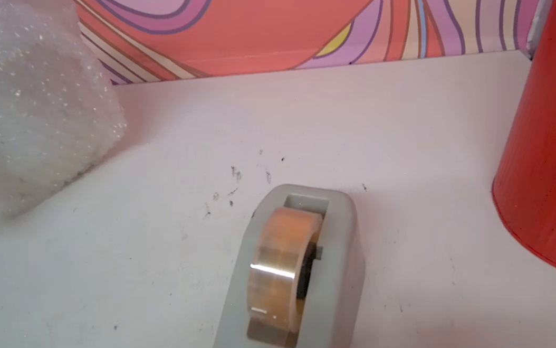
- deeper object, the tape dispenser @ 281,294 vs pixel 299,5: pixel 299,5
- measured distance the tape dispenser @ 281,294 to pixel 436,118: 235 mm
- pixel 163,147 observed depth: 330 mm
- pixel 212,284 compared to pixel 45,257, nearer: pixel 212,284
- range to pixel 407,60: 391 mm
- camera-nearest of pixel 217,251 and pixel 436,118: pixel 217,251
- Euclidean pixel 163,147–pixel 299,5: 203 mm
- point-to-point distance pixel 217,251–pixel 407,60: 295 mm
